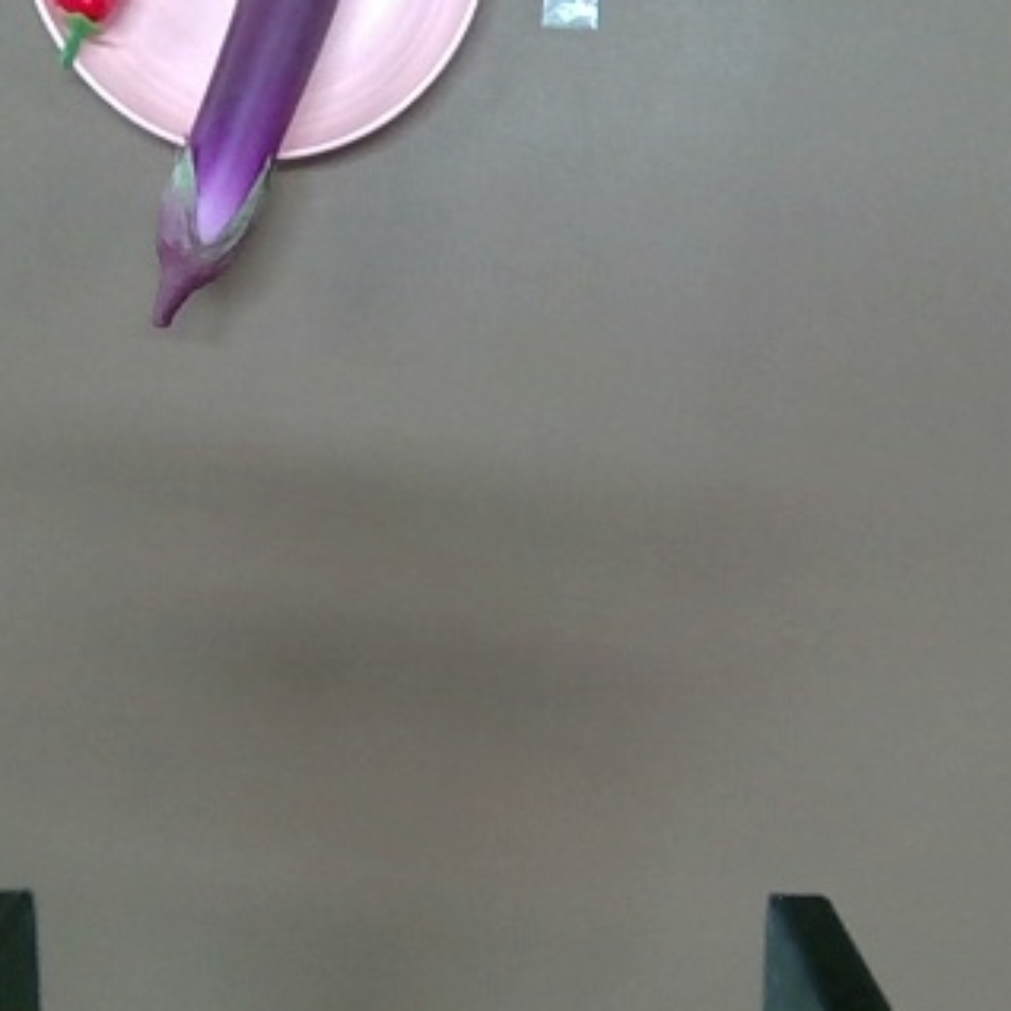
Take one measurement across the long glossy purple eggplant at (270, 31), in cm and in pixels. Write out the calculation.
Real size ≈ 3.8 cm
Edges: (230, 19), (321, 47)
Size in the image = √((321 − 230)² + (47 − 19)²) = 95 px
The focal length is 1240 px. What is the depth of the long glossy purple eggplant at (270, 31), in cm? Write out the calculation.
Distance = focal length × real size / size in the image = 1240 × 3.8 / 95 = 49.6 cm
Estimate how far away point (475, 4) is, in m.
0.53
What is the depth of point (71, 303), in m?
0.56
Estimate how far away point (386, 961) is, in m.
0.63
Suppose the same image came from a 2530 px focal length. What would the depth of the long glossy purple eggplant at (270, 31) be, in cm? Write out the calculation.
Distance = focal length × real size / size in the image = 2530 × 3.8 / 95 = 101.2 cm
